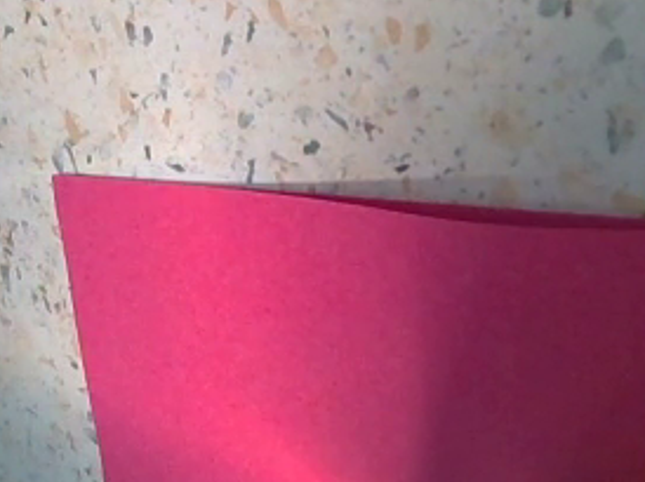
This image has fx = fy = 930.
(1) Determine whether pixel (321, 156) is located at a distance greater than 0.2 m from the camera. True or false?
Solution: False.
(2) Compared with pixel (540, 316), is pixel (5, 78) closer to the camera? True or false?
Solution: False.
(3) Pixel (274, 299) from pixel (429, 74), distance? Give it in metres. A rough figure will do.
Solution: 0.03 m.
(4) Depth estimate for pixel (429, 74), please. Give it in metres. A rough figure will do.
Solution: 0.08 m.
